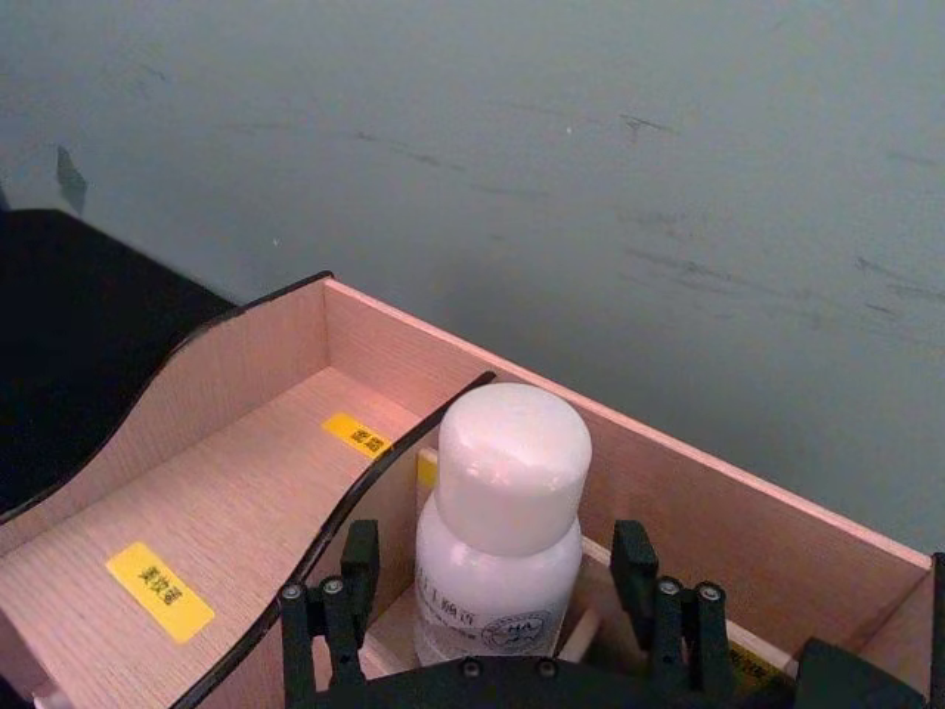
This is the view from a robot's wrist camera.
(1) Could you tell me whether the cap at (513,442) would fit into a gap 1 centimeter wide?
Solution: no
